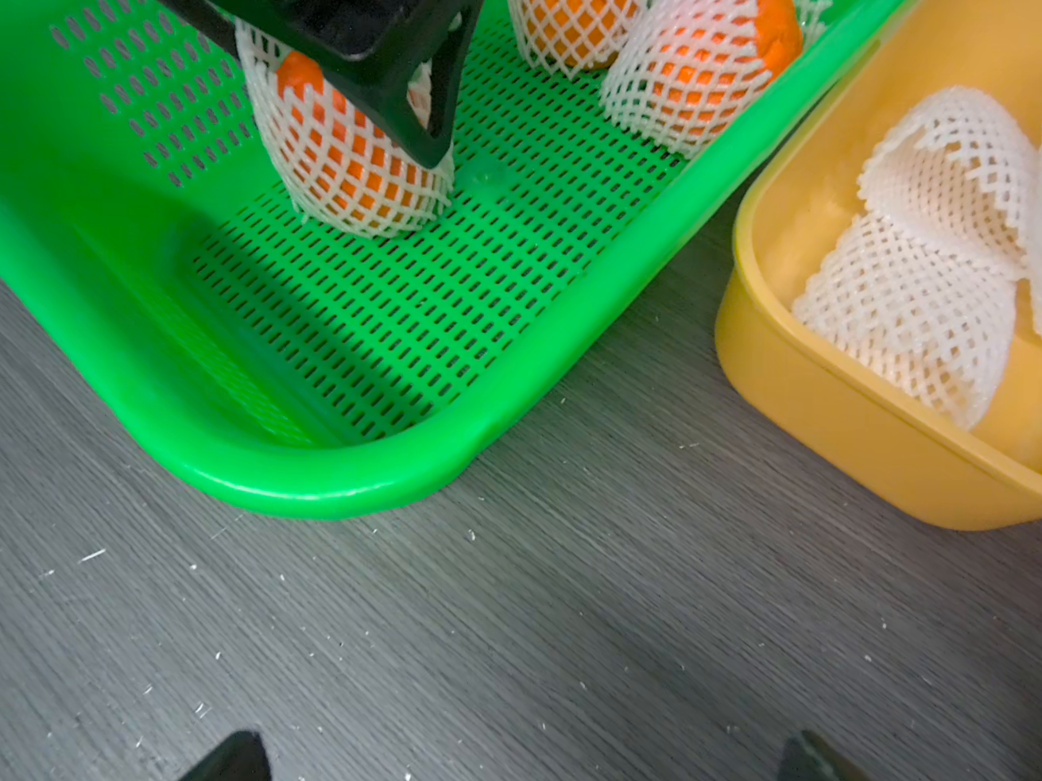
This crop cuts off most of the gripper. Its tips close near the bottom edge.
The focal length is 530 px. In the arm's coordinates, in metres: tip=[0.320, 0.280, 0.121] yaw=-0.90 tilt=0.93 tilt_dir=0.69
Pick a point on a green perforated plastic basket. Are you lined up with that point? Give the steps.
Green perforated plastic basket: pixel (313, 365)
Spot straight below the gripper: (540, 746)
Offset right in the image ≈ -0.105 m
Offset up in the image ≈ 0.145 m
Image right, in the arm's axes = (cos(yaw), sin(yaw)) = (cos(-0.90), sin(-0.90)) = (0.622, -0.783)
Image up, in the arm's axes = (-sin(yaw), cos(yaw)) = (0.783, 0.622)
Move = offset right * image right + offset up * image up = -0.105 * (0.622, -0.783) + 0.145 * (0.783, 0.622) = (0.048, 0.172) m
New position = tip + move = (0.320, 0.280) + (0.048, 0.172) = (0.368, 0.452) m
Length of the move = sqrt(0.048^2 + 0.172^2) = 0.179 m
Lined up (within 0.02 m)? 0.179 >= 0.02, so no
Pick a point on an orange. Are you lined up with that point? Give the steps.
Orange: pixel (583, 4)
Spot straight below the gripper: (540, 746)
Offset right in the image ≈ 0.021 m
Offset up in the image ≈ 0.316 m
Image right, in the arm's axes = (cos(yaw), sin(yaw)) = (cos(-0.90), sin(-0.90)) = (0.622, -0.783)
Image up, in the arm's axes = (-sin(yaw), cos(yaw)) = (0.783, 0.622)
Move = offset right * image right + offset up * image up = 0.021 * (0.622, -0.783) + 0.316 * (0.783, 0.622) = (0.260, 0.180) m
New position = tip + move = (0.320, 0.280) + (0.260, 0.180) = (0.580, 0.460) m
Length of the move = sqrt(0.260^2 + 0.180^2) = 0.316 m
Lined up (within 0.02 m)? 0.316 >= 0.02, so no
